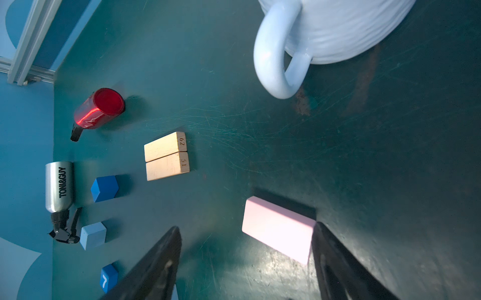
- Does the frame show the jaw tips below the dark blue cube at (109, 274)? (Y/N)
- N.
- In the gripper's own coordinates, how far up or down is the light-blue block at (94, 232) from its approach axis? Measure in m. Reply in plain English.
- The TCP, moving up or down in the gripper frame to center on the light-blue block at (94, 232), needs to go 0.205 meters down.
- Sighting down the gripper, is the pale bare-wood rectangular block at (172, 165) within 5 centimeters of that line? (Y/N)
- N
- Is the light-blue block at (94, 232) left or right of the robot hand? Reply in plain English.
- Horizontally, the light-blue block at (94, 232) is offset from the gripper to the left.
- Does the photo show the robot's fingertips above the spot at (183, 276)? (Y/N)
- Y.
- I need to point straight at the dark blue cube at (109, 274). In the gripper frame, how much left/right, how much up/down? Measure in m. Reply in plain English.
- Aligning the claw with the dark blue cube at (109, 274) in the gripper's own frame takes 0.230 meters to the left and 0.246 meters down.
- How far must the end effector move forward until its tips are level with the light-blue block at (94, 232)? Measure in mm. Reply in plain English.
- The remaining forward travel before the fingers are even with the light-blue block at (94, 232) is 150 millimeters.
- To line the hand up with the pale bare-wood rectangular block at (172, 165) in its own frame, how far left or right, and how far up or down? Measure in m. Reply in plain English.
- The in-plane displacement from the gripper axis to the pale bare-wood rectangular block at (172, 165) amounts to 0.086 meters to the left and 0.039 meters down.
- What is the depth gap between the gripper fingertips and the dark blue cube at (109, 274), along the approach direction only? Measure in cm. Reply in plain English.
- The along-axis distance from the fingertips to the dark blue cube at (109, 274) works out to 10.4 centimeters.
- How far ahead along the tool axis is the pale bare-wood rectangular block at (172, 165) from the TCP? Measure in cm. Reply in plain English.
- The pale bare-wood rectangular block at (172, 165) lies ahead of the gripper tips, along the gripper axis, by 11.8 centimeters.
